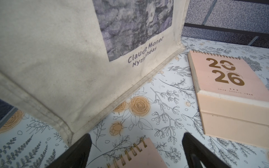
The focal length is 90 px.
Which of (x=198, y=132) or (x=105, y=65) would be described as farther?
(x=198, y=132)

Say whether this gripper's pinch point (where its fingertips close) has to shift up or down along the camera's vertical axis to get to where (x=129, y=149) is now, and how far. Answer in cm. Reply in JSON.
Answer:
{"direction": "down", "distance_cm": 4.1}

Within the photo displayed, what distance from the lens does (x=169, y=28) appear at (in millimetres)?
201

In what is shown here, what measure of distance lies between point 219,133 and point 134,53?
0.615 feet

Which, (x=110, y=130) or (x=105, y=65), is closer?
(x=105, y=65)

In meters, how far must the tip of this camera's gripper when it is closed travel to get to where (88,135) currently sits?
0.046

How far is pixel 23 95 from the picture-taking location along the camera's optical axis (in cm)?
8.0

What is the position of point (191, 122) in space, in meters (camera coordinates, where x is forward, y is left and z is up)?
(0.168, -0.099, -0.064)

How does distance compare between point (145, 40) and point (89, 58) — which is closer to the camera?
point (89, 58)

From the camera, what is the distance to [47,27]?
6.9 centimetres

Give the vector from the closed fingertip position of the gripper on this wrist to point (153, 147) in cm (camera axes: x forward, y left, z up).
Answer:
(3.6, -2.5, -3.3)

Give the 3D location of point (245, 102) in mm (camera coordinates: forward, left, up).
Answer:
(191, -222, -37)

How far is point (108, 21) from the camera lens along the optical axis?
9.7 cm

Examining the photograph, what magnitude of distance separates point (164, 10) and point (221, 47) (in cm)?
29.1

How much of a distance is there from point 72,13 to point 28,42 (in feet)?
0.118

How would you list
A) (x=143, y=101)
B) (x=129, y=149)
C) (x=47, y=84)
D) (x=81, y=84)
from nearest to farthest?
(x=47, y=84) → (x=81, y=84) → (x=129, y=149) → (x=143, y=101)

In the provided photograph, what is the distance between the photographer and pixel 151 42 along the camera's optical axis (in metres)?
0.175

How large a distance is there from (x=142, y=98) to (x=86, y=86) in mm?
107

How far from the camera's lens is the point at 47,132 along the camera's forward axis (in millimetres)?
144

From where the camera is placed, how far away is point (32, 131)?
0.474ft

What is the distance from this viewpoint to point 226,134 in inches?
6.15

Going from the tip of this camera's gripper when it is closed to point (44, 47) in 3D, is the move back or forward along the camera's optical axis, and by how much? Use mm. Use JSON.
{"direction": "back", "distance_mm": 22}

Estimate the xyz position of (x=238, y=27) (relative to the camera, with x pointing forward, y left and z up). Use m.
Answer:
(0.339, -0.371, 0.189)

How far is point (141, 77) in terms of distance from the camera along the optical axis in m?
0.215

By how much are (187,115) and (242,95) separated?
0.427 ft

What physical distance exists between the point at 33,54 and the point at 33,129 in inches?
5.50

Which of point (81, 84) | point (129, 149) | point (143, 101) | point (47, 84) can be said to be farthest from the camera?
point (143, 101)
